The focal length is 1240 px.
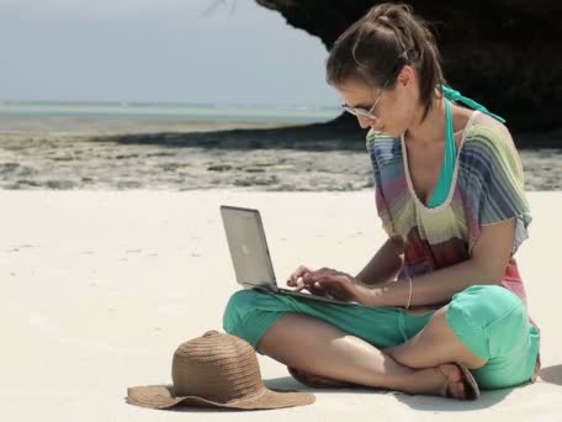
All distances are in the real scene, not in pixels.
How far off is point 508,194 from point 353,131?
17362 millimetres

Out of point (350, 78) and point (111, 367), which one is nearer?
point (350, 78)

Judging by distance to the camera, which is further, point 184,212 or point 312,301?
point 184,212

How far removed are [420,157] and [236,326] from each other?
0.76m

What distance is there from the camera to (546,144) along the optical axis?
16.1m

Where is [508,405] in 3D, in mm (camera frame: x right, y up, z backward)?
(636, -543, -3452)

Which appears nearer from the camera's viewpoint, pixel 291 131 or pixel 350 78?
pixel 350 78

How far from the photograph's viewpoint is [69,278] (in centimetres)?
584

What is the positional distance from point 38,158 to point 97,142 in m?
4.24

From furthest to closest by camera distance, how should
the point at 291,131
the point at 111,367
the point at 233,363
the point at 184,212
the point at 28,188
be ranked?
1. the point at 291,131
2. the point at 28,188
3. the point at 184,212
4. the point at 111,367
5. the point at 233,363

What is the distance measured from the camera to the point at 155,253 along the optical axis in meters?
6.64

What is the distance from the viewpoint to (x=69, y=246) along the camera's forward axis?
22.4ft

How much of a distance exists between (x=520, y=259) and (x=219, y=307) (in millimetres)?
1926

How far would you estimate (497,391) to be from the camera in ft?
11.9

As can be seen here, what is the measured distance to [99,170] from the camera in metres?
12.4

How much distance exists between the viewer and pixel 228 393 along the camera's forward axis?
11.2 feet

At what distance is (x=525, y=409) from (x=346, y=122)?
769 inches

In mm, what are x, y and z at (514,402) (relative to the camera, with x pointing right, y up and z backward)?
(660, -542, -3490)

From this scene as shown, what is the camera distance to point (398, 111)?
11.5ft

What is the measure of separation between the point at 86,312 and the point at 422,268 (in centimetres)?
181

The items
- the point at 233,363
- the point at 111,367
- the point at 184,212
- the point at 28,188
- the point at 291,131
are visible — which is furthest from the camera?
the point at 291,131

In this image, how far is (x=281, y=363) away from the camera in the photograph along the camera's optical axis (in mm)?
3955

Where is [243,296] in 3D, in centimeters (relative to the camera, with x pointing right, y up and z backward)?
(-11, -26, -376)
